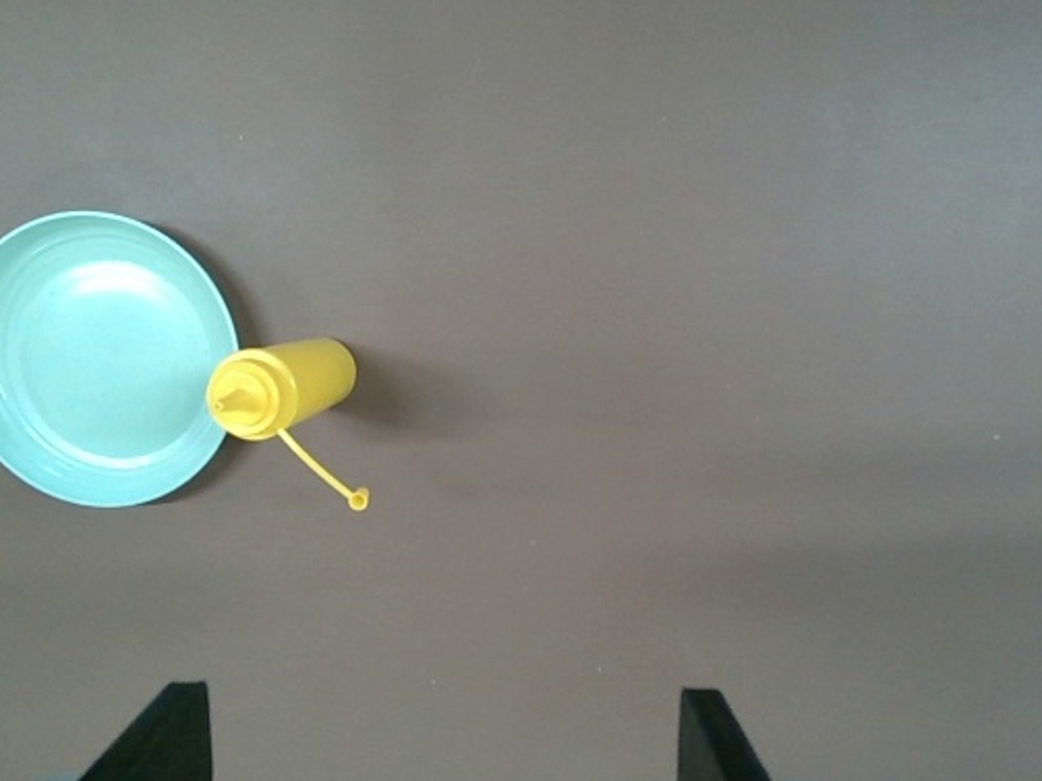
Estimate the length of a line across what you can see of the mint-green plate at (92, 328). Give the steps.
True size: about 19.8 cm
Edges: (68, 500), (113, 215)
Size in pixels = sqrt((113 - 68)^2 + (500 - 215)^2) = 289 px
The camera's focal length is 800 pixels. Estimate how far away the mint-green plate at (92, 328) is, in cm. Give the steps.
Distance = focal length * true size / size in pixels = 800 * 19.8 / 289 = 54.8 cm
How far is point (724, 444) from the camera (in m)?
0.54
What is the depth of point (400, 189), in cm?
52.8
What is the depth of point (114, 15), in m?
0.52
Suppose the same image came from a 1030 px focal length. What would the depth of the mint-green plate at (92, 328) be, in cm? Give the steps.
Distance = focal length * true size / size in pixels = 1030 * 19.8 / 289 = 70.6 cm
